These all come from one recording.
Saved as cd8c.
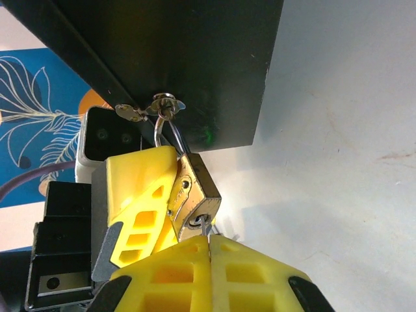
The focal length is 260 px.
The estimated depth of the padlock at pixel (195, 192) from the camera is 10 cm.
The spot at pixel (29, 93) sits 68 cm from the camera.
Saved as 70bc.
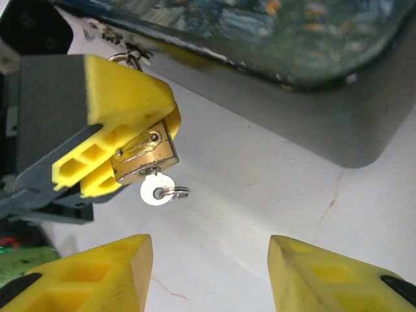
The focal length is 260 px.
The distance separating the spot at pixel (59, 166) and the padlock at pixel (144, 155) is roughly 3 cm.
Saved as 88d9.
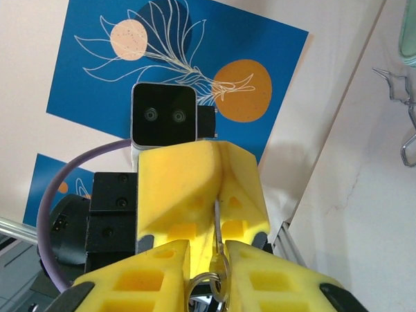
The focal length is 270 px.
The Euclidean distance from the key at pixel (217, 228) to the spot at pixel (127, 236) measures 8 cm.
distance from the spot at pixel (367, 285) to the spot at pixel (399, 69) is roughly 37 cm
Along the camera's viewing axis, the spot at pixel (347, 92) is 65 cm out.
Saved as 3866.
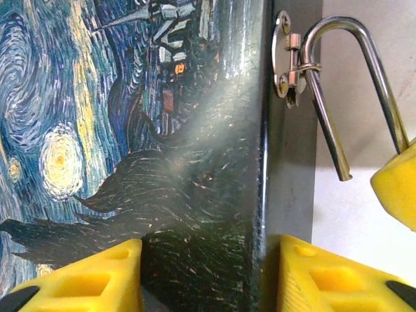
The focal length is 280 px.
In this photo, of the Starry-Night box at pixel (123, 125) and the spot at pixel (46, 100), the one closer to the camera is the Starry-Night box at pixel (123, 125).
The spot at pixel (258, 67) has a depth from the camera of 7 cm.
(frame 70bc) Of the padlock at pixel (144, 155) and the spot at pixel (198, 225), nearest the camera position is the padlock at pixel (144, 155).
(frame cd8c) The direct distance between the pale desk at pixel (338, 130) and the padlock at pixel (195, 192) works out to 9 cm.
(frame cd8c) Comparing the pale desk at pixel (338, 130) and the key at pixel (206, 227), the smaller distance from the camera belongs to the key.
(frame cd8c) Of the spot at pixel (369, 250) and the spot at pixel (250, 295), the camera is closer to the spot at pixel (250, 295).
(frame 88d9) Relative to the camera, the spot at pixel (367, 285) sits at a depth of 38 cm.
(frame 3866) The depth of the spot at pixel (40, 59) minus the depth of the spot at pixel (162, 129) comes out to 3 cm.
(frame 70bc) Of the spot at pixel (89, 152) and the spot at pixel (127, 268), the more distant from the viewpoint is the spot at pixel (89, 152).
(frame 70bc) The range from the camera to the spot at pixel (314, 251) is 8 cm.
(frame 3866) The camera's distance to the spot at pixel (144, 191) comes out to 9 cm.
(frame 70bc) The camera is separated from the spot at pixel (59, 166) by 10 cm.
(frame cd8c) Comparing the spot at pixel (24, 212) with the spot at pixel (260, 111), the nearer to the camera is the spot at pixel (260, 111).
